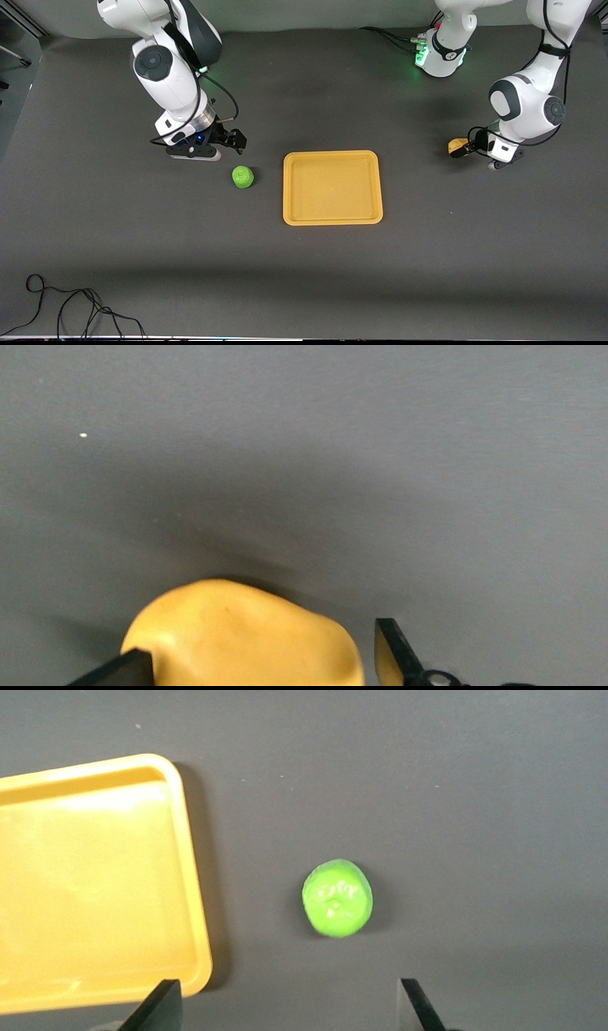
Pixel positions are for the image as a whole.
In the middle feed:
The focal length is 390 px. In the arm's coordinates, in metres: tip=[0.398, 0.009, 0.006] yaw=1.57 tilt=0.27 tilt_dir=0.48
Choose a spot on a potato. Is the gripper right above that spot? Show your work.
Potato: pixel (251, 659)
Where the gripper would land: (264, 645)
Offset right in the picture ≈ -0.005 m
Offset up in the picture ≈ 0.015 m (measured in the arm's xy plane; from this camera angle, the point appears below the landing spot)
Picture right, in the arm's axes = (cos(yaw), sin(yaw)) = (cos(1.57), sin(1.57)) = (0.001, 1.000)
Picture up, in the arm's axes = (-sin(yaw), cos(yaw)) = (-1.000, 0.001)
Move = offset right × picture right + offset up × picture up = -0.005 × (0.001, 1.000) + 0.015 × (-1.000, 0.001) = (-0.015, -0.005) m
New position = tip + move = (0.398, 0.009) + (-0.015, -0.005) = (0.383, 0.004) m
Distance to move = √((-0.015)² + (-0.005)²) = 0.016 m
Lined up (within 0.02 m)? 0.016 < 0.02, so yes
